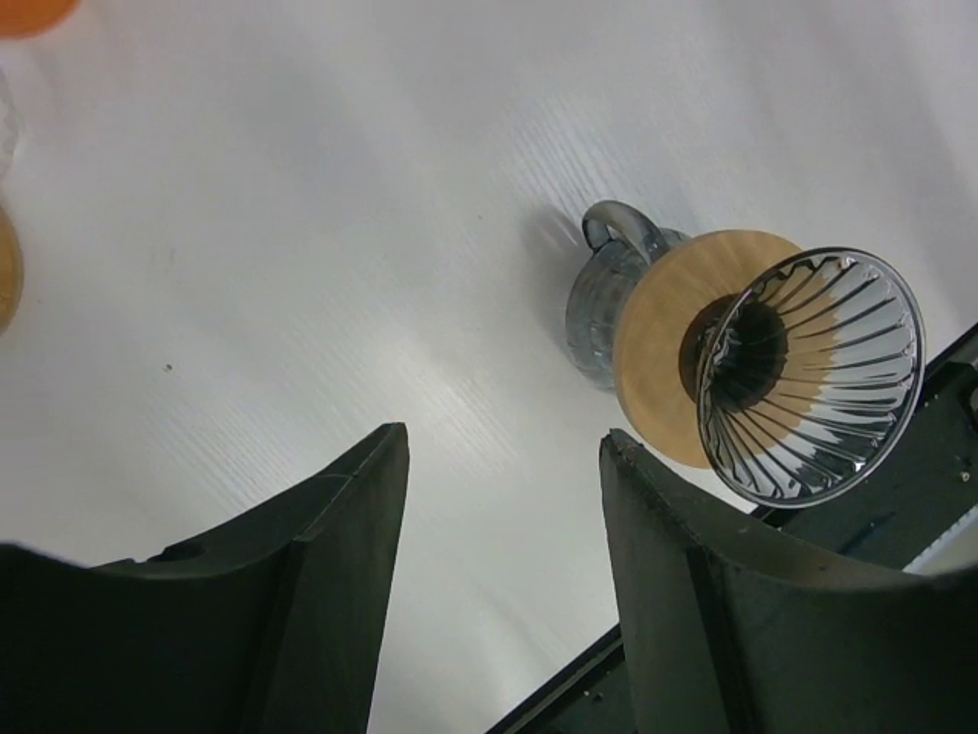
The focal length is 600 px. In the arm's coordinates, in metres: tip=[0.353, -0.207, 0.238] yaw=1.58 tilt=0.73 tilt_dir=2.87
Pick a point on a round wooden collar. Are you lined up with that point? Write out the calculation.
Round wooden collar: pixel (718, 263)
Going straight down, the gripper lands at: (417, 339)
Error right in the image ≈ 0.132 m
Error up in the image ≈ 0.044 m
Image right, in the arm's axes = (cos(yaw), sin(yaw)) = (cos(1.58), sin(1.58)) = (-0.009, 1.000)
Image up, in the arm's axes = (-sin(yaw), cos(yaw)) = (-1.000, -0.009)
Move = error right × image right + error up × image up = 0.132 × (-0.009, 1.000) + 0.044 × (-1.000, -0.009) = (-0.045, 0.132) m
New position = tip + move = (0.353, -0.207) + (-0.045, 0.132) = (0.308, -0.075) m
Length of the move = √((-0.045)² + 0.132²) = 0.139 m
Lined up (within 0.02 m)? 0.139 ≥ 0.02, so no
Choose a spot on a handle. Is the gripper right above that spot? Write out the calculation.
Handle: pixel (608, 214)
Going straight down, the gripper lands at: (417, 339)
Error right in the image ≈ 0.097 m
Error up in the image ≈ 0.069 m
Image right, in the arm's axes = (cos(yaw), sin(yaw)) = (cos(1.58), sin(1.58)) = (-0.009, 1.000)
Image up, in the arm's axes = (-sin(yaw), cos(yaw)) = (-1.000, -0.009)
Move = error right × image right + error up × image up = 0.097 × (-0.009, 1.000) + 0.069 × (-1.000, -0.009) = (-0.070, 0.096) m
New position = tip + move = (0.353, -0.207) + (-0.070, 0.096) = (0.283, -0.111) m
Length of the move = √((-0.070)² + 0.096²) = 0.119 m
Lined up (within 0.02 m)? 0.119 ≥ 0.02, so no
